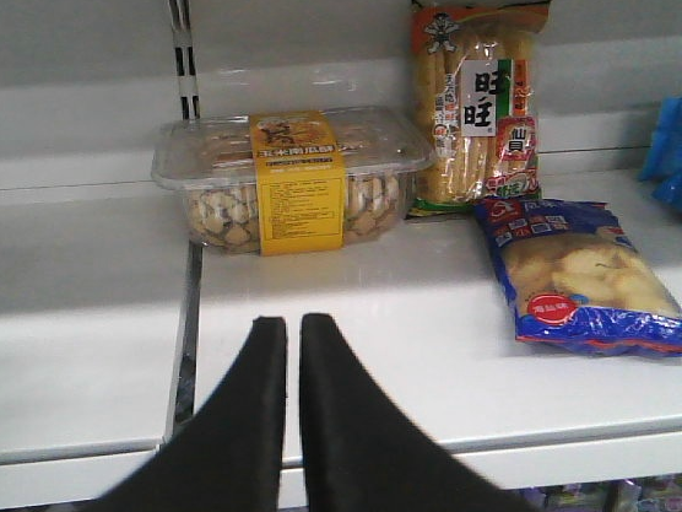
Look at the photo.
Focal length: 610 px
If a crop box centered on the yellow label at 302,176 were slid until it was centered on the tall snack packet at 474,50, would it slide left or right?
right
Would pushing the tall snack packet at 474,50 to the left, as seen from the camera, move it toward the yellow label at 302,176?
yes
